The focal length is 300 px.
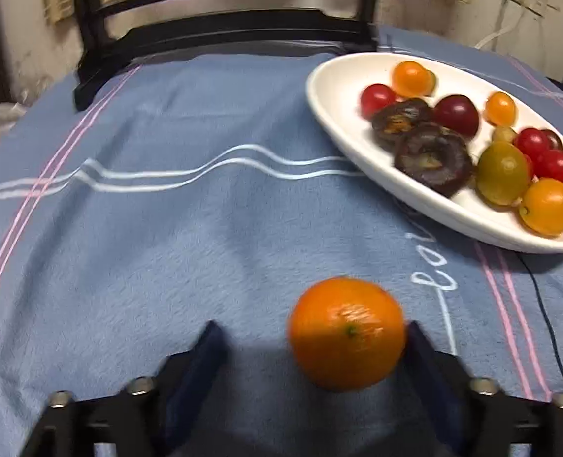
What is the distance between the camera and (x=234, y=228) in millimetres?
148

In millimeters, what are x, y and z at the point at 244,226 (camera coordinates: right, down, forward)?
(-19, -1, 150)

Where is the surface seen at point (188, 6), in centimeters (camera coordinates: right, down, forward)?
(-32.9, -74.6, 78.2)

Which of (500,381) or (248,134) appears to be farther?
(248,134)

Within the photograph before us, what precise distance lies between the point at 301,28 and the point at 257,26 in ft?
0.164

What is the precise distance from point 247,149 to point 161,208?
6.2cm

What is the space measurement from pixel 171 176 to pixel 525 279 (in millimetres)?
224

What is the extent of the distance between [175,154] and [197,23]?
0.213 m

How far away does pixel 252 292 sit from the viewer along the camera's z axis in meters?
0.129

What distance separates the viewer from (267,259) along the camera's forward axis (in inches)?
5.49

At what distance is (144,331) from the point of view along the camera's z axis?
117 millimetres

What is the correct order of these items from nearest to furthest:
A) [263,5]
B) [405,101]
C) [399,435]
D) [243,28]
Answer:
[399,435] < [405,101] < [243,28] < [263,5]

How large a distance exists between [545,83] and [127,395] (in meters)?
0.716

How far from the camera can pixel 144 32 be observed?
28.8cm

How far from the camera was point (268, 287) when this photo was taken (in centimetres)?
13.1

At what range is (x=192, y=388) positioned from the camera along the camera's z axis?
0.078 meters

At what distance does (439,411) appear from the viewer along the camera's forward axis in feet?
0.211

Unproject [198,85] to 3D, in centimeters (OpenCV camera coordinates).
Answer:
(-8.4, -14.1, 26.9)

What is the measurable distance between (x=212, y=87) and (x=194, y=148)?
102 mm

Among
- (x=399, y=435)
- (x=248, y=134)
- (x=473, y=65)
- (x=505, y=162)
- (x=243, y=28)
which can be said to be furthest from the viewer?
(x=473, y=65)

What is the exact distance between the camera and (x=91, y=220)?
15.7 cm

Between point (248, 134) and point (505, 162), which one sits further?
point (248, 134)

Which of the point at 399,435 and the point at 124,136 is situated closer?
the point at 399,435
